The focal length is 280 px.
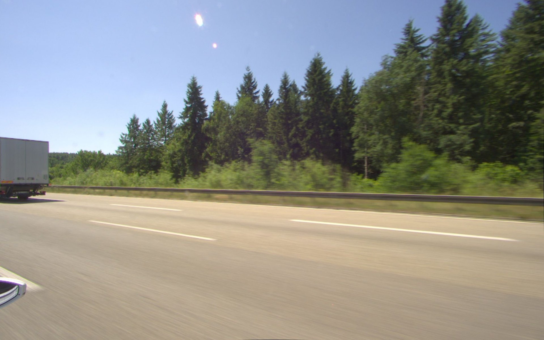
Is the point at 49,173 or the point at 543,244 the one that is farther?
the point at 49,173

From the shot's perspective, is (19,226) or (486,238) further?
(19,226)

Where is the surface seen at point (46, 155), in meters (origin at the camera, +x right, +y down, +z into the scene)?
(-15.13, -1.27, 18.64)

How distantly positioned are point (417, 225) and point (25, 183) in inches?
872

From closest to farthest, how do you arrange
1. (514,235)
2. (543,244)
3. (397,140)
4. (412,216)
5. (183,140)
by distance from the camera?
(543,244) → (514,235) → (412,216) → (397,140) → (183,140)

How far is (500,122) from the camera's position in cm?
4217

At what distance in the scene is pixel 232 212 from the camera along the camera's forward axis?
12.4m

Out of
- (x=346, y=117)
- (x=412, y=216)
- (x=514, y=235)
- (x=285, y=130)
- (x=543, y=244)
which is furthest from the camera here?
(x=346, y=117)

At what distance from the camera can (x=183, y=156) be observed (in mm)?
65568

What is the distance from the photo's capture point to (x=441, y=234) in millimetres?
7584

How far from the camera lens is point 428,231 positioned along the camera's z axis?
8066mm

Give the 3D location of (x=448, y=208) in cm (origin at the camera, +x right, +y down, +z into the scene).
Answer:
(743, 137, 1175)

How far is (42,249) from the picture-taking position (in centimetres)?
592

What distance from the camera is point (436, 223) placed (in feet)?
31.4

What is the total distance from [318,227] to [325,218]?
1885mm

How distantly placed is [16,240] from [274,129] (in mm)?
46668

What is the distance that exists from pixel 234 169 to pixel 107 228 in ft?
57.9

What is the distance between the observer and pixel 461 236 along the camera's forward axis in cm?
734

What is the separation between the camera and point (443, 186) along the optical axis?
17.7m

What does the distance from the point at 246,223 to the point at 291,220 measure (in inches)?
67.9

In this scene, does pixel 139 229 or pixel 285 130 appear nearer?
pixel 139 229

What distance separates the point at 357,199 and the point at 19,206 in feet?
58.6

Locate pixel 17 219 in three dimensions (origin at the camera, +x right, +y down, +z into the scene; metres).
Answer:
(-9.53, 1.59, 10.39)
